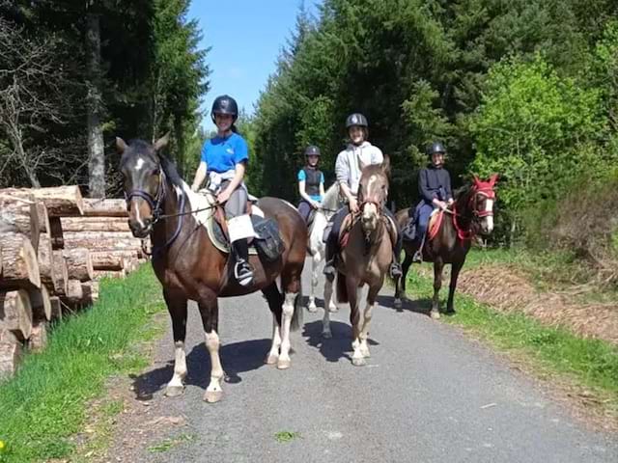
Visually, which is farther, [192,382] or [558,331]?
[558,331]

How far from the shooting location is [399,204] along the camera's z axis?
2627 centimetres

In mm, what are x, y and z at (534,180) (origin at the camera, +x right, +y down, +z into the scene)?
(6262, -1408, 16031)

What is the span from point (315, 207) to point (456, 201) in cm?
248

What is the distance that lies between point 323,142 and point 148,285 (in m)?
27.9

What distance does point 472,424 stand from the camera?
16.6ft

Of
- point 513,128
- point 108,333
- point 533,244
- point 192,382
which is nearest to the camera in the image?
point 192,382

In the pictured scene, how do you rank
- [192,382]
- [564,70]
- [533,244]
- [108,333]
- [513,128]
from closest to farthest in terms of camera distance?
[192,382], [108,333], [533,244], [513,128], [564,70]

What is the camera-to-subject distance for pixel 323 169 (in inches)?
1375

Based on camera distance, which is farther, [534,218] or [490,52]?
[490,52]

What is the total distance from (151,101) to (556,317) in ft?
69.7

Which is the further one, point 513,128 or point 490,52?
point 490,52

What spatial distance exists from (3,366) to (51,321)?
2.13m

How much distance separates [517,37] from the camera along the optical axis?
2256cm

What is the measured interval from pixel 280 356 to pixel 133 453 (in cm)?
266

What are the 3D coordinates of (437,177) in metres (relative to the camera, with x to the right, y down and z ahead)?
(2.38, -1.01, 10.64)

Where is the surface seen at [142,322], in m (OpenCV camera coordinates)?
(-2.63, 1.44, 9.12)

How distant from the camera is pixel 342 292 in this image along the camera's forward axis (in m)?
7.93

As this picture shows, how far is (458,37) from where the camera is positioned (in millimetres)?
23547

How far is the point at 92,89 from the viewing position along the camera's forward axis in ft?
61.6

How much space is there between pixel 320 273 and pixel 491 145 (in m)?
7.34

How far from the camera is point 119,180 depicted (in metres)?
22.2

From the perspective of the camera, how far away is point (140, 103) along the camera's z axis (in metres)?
22.4
